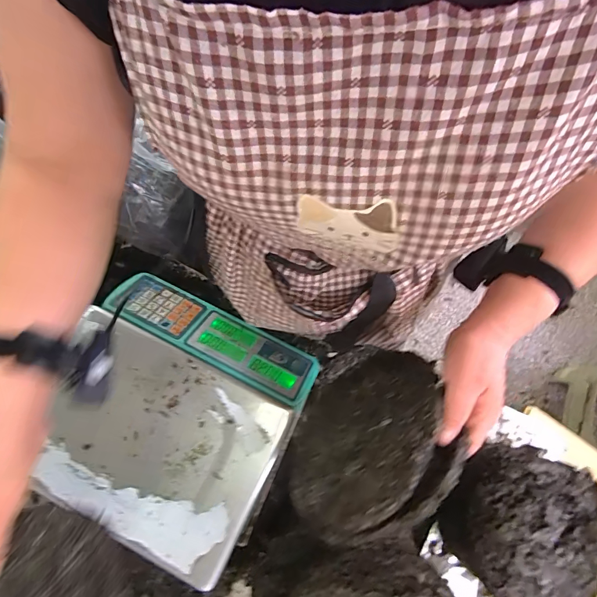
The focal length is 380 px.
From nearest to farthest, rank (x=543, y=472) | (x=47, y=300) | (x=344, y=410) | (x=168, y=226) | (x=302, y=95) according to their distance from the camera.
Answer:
(x=302, y=95), (x=47, y=300), (x=344, y=410), (x=543, y=472), (x=168, y=226)

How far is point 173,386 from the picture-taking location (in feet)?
1.664

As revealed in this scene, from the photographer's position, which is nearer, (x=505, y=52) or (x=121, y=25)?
(x=505, y=52)

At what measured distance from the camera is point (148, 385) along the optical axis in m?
0.508

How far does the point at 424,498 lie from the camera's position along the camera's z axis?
12.54 inches

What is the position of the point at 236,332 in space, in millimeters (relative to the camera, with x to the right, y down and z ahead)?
(-95, 52, 588)

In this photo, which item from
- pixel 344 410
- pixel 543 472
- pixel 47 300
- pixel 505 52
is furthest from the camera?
pixel 543 472

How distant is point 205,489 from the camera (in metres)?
0.477

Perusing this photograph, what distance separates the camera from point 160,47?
18.1 centimetres

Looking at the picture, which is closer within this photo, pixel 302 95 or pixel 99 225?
pixel 302 95

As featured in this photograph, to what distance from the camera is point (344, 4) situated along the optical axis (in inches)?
6.23

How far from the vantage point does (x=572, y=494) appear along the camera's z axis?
1.634 ft

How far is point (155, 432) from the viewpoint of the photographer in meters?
0.494

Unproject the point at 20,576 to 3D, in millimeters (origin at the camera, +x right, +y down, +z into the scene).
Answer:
(-230, 231, 317)

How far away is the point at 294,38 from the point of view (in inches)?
6.39

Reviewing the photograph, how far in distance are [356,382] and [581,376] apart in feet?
3.693

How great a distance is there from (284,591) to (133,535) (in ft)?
0.635

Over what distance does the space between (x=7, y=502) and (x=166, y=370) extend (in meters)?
0.236

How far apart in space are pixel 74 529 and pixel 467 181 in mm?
442

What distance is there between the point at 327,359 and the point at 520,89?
563mm

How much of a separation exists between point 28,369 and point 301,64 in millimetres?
303

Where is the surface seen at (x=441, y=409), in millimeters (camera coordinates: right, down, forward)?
(127, 100, 343)

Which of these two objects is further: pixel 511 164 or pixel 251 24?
pixel 511 164
